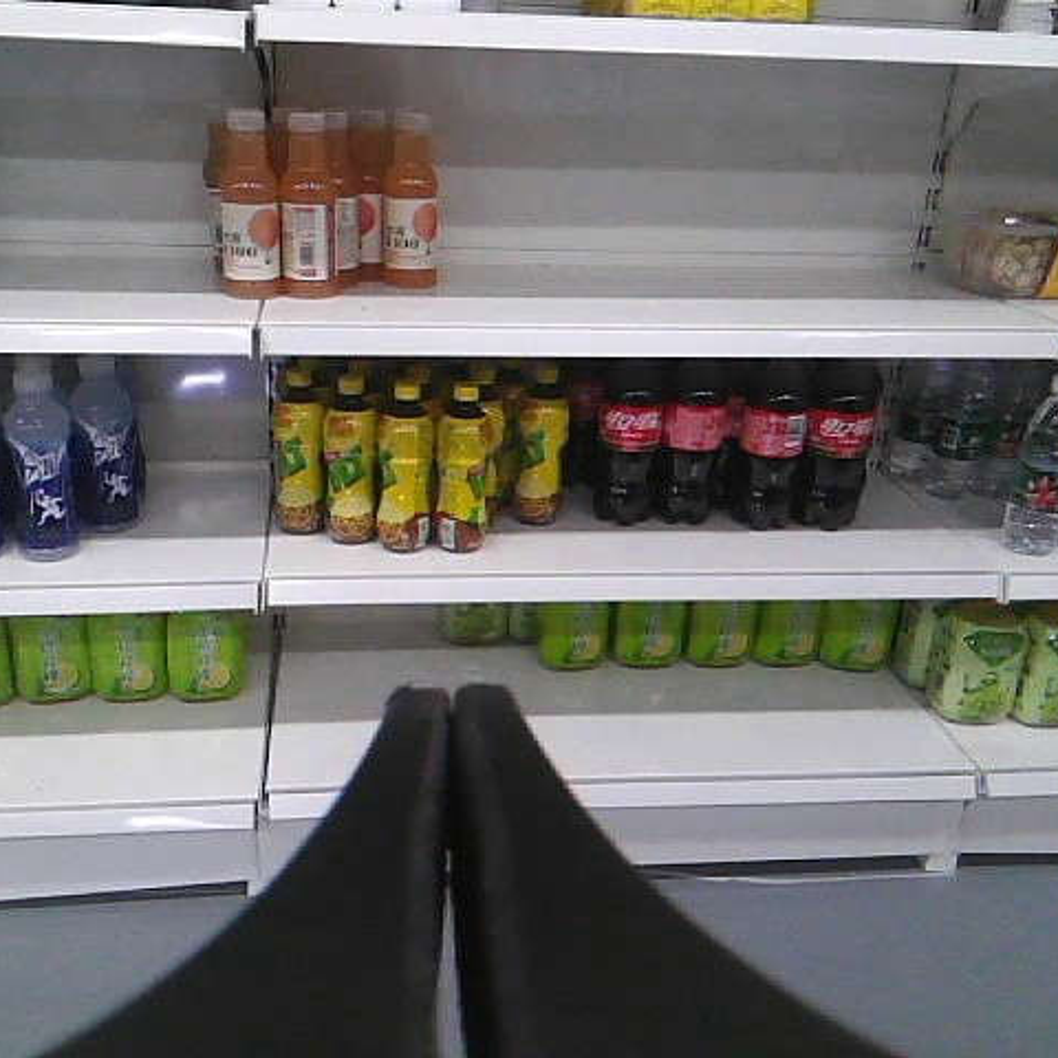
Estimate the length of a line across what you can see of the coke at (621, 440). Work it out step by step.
Real span ≈ 7.4 cm
Edge pixels: (599, 437), (657, 446)
Apparent span = √((657 − 599)² + (446 − 437)²) = 59 px
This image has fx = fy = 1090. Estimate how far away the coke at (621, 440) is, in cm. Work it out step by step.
Depth = focal length × real span ÷ apparent span = 1090 × 7.4 ÷ 59 = 136.7 cm
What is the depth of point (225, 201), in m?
1.18
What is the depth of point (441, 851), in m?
0.09
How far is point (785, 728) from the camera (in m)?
1.44
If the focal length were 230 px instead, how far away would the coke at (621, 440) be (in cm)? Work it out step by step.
Depth = focal length × real span ÷ apparent span = 230 × 7.4 ÷ 59 = 28.8 cm
